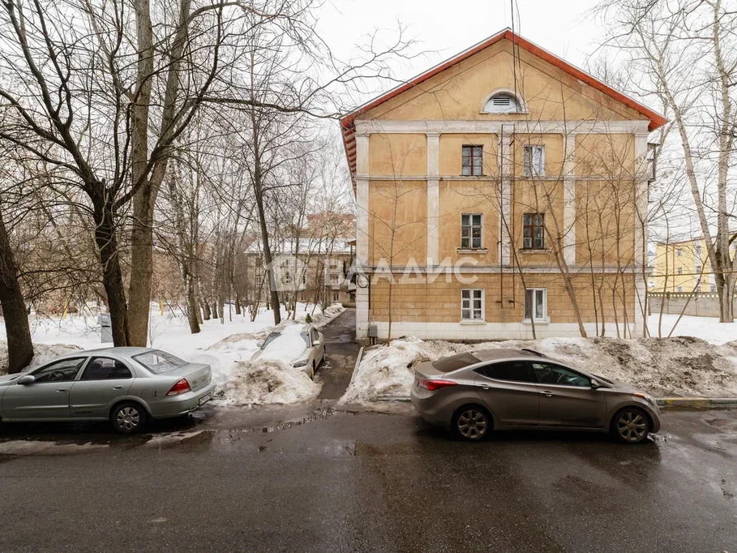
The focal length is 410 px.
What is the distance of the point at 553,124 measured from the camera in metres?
16.5

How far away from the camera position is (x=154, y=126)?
10334 millimetres

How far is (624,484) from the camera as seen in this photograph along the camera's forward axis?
5.13 meters

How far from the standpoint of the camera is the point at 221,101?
8212 mm

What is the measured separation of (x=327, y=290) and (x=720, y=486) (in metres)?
43.7

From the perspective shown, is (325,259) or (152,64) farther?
(325,259)

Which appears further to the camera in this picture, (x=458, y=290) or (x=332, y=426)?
(x=458, y=290)

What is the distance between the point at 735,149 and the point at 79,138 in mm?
11983

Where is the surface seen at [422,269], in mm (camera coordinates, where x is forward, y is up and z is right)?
(17076, 285, 2231)

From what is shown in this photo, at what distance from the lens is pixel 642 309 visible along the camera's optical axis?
54.7 ft

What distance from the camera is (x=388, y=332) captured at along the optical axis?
54.4 ft

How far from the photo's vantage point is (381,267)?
56.1 ft

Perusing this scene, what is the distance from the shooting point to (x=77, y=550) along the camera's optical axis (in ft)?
12.5

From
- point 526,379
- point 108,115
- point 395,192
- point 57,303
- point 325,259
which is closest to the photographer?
point 526,379

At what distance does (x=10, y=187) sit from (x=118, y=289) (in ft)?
10.2

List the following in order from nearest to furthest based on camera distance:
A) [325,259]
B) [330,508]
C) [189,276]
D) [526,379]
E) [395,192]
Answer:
[330,508], [526,379], [189,276], [395,192], [325,259]

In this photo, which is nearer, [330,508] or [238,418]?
[330,508]

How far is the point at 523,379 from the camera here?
6.79 m

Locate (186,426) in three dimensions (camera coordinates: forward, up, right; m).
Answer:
(7.51, -2.74, -3.31)

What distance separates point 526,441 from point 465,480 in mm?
1886

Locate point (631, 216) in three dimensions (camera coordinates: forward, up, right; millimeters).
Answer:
(15792, 2332, 10153)

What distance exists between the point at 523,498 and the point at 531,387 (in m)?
2.23

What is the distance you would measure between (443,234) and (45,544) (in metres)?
15.3
